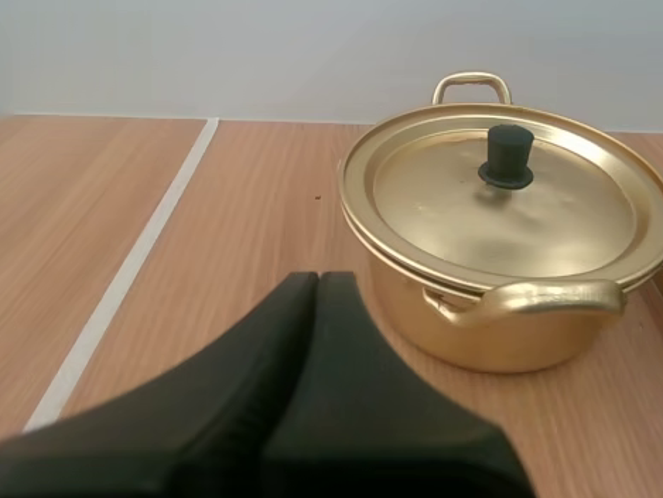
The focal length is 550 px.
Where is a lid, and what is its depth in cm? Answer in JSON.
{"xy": [481, 205], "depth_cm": 26.5}
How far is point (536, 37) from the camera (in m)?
0.454
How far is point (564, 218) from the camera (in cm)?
26.0
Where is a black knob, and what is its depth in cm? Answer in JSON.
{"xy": [506, 170], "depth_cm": 27.4}
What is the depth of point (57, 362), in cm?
26.7
